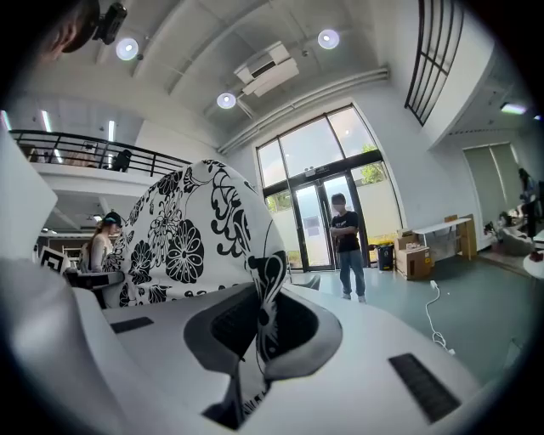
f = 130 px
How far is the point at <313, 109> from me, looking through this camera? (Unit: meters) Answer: Approx. 2.87 m
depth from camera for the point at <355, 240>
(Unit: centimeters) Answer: Approx. 145 cm
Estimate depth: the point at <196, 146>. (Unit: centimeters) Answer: Approx. 354 cm
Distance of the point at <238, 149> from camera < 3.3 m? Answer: No
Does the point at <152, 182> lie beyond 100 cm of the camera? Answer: Yes
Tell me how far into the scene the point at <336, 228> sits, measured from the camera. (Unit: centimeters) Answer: Approx. 161 cm
